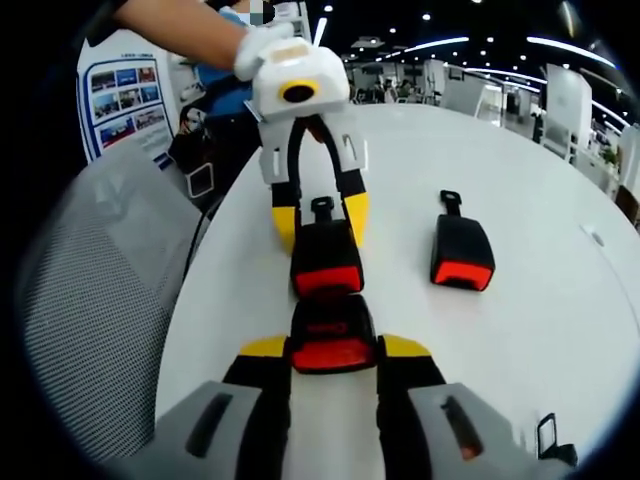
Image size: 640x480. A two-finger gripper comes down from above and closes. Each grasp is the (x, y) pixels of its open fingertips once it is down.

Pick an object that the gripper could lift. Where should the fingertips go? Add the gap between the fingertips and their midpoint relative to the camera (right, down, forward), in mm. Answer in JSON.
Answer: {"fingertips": [[427, 222], [443, 291]], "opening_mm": 85, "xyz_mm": [92, 6, 167]}

